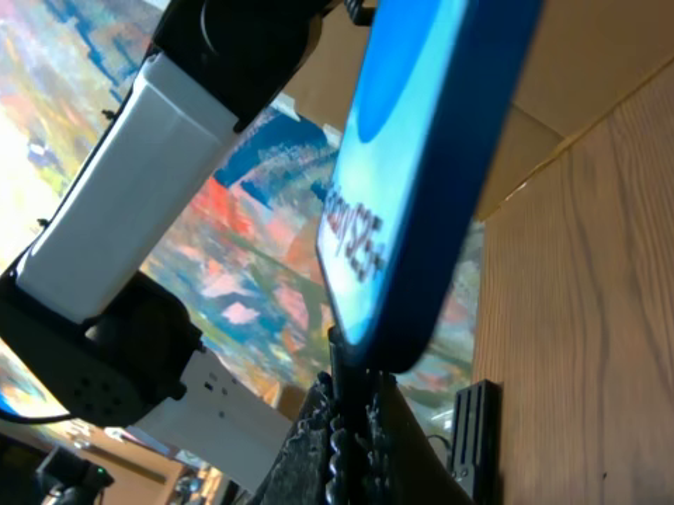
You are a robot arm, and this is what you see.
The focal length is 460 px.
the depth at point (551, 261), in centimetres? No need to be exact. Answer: 58 cm
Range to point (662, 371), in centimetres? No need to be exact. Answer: 37 cm
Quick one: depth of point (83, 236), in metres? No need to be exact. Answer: 0.26 m
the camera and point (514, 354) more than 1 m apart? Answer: no
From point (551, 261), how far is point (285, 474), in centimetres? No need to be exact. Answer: 59 cm
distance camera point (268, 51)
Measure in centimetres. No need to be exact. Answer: 21 cm
